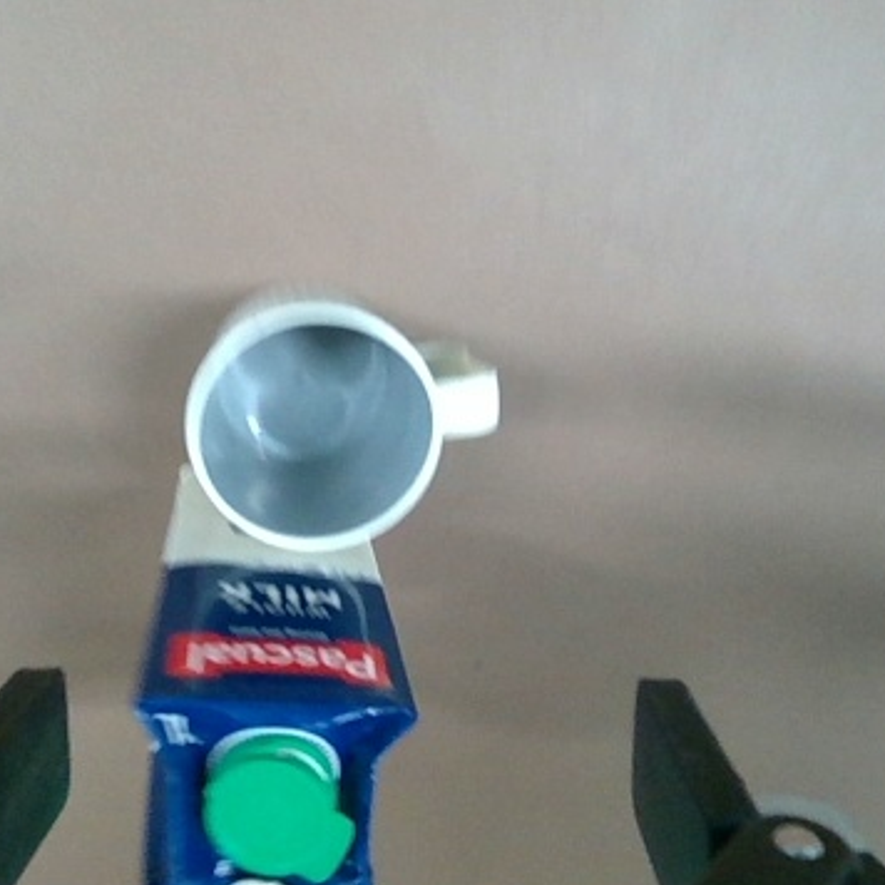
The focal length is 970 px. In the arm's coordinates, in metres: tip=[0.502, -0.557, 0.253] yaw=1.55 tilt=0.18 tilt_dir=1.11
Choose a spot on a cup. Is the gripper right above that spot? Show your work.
Cup: pixel (319, 416)
Where the gripper would land: (291, 418)
Error right in the image ≈ 0.012 m
Error up in the image ≈ 0.000 m
Image right, in the arm's axes = (cos(yaw), sin(yaw)) = (cos(1.55), sin(1.55)) = (0.021, 1.000)
Image up, in the arm's axes = (-sin(yaw), cos(yaw)) = (-1.000, 0.021)
Move = error right × image right + error up × image up = 0.012 × (0.021, 1.000) + 0.000 × (-1.000, 0.021) = (0.000, 0.012) m
Goal = tip + move = (0.502, -0.557) + (0.000, 0.012) = (0.502, -0.545) m
Length of the move = √(0.000² + 0.012²) = 0.012 m
Lined up (within 0.02 m)? 0.012 < 0.02, so yes
